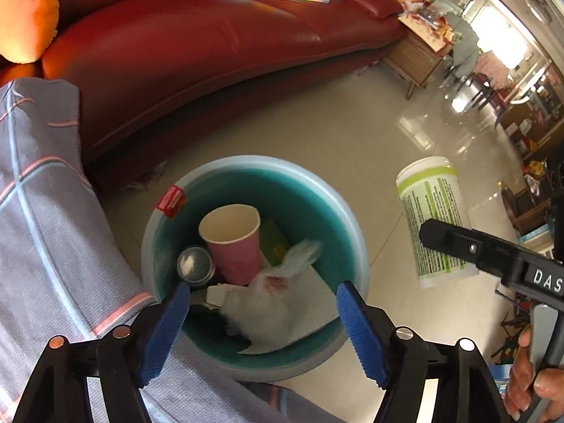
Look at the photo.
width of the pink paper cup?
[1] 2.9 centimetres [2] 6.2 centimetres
2
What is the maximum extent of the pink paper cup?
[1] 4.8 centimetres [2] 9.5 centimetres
2
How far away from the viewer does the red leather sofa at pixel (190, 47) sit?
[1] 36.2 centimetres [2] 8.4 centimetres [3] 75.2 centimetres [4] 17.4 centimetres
1
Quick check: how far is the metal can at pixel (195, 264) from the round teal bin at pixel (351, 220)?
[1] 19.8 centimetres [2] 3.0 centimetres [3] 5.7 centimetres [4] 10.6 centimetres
1
